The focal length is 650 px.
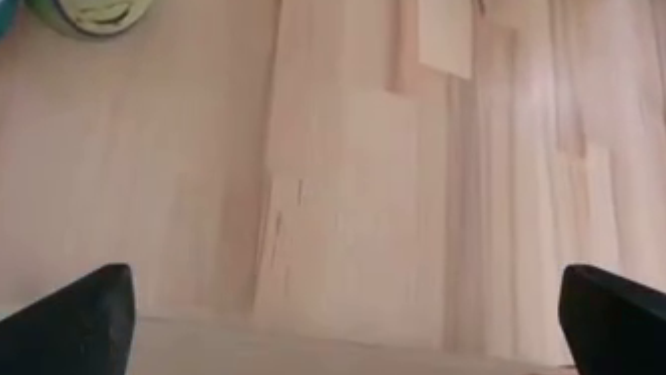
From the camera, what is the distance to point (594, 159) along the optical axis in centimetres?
45.8

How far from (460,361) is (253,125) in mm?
154

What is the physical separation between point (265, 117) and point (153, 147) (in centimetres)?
6.4

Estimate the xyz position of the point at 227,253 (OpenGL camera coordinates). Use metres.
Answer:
(-0.051, -0.032, -0.312)

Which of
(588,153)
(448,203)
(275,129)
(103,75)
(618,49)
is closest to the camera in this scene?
(103,75)

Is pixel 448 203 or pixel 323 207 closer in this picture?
pixel 323 207

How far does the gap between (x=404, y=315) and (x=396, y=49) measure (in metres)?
0.161

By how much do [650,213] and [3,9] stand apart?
42.8 centimetres

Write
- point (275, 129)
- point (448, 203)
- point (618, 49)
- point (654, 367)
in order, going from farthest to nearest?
point (618, 49)
point (448, 203)
point (275, 129)
point (654, 367)

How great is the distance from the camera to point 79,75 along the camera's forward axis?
30.0 cm

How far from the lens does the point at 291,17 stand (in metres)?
0.368

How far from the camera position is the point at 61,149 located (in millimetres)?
287

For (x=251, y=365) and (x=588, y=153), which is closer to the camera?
(x=251, y=365)

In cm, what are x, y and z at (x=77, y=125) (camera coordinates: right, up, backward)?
(-11.8, 2.9, -29.3)

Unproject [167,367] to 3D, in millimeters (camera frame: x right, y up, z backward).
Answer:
(-62, -67, -241)

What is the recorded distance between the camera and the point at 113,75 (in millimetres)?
308

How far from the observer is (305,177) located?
344mm

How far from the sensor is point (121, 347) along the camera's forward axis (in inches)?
3.80

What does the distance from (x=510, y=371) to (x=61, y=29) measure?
26.8 cm

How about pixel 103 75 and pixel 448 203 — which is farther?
pixel 448 203

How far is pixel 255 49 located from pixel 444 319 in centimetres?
18.1

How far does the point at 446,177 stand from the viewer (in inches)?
15.38

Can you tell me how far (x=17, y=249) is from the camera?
26.7cm
